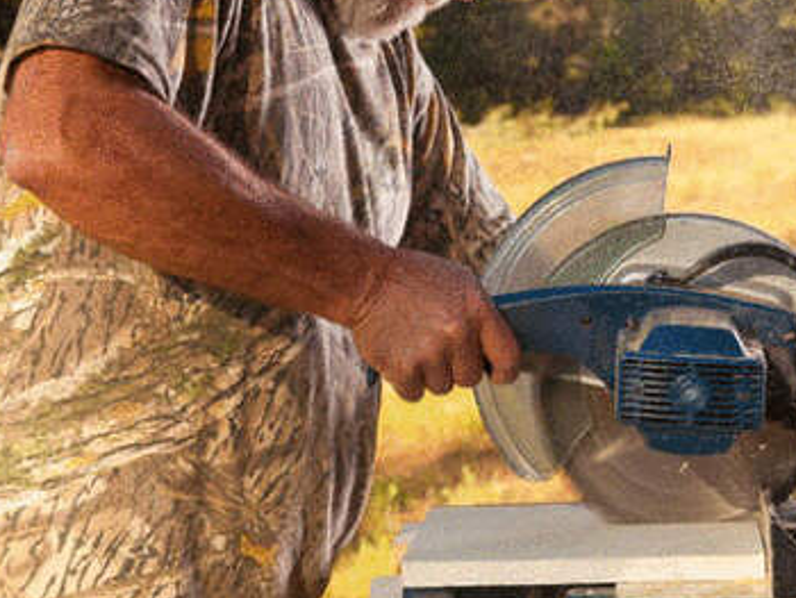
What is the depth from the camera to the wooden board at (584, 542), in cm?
136.7
